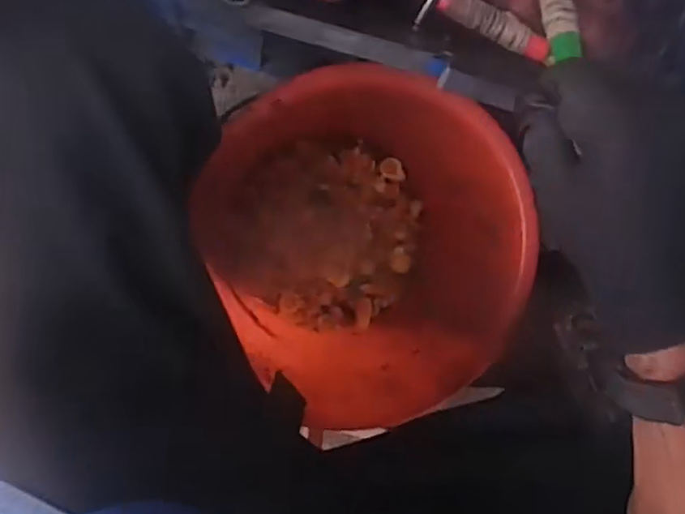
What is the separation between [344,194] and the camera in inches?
30.93

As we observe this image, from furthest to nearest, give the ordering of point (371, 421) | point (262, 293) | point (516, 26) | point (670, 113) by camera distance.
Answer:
point (262, 293), point (371, 421), point (516, 26), point (670, 113)

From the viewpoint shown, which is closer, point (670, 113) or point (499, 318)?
point (670, 113)

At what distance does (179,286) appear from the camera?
37.6cm

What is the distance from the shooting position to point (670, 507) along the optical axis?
1.086 ft

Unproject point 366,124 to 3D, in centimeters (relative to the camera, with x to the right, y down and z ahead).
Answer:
(2.9, -15.7, 76.9)

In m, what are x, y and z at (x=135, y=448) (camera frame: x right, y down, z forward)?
(-0.120, 0.112, 0.382)

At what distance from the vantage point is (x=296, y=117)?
74.9cm

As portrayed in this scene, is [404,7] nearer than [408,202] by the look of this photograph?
Yes

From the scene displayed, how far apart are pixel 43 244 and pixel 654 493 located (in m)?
0.344

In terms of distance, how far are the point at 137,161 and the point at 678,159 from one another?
267 mm

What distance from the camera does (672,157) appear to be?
0.978 feet

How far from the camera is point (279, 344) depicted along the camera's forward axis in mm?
703

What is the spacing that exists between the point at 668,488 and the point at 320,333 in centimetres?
49.8

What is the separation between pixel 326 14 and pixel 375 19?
3.8cm

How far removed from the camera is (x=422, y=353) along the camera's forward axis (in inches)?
26.32

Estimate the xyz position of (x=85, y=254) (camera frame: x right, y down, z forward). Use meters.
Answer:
(-0.133, -0.001, 0.342)

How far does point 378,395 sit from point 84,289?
0.335 metres

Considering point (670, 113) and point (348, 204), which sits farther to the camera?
point (348, 204)

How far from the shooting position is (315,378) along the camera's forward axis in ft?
2.117

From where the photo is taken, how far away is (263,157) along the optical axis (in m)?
0.754

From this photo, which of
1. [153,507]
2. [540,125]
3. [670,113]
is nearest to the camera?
[670,113]

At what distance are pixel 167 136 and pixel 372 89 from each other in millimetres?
273
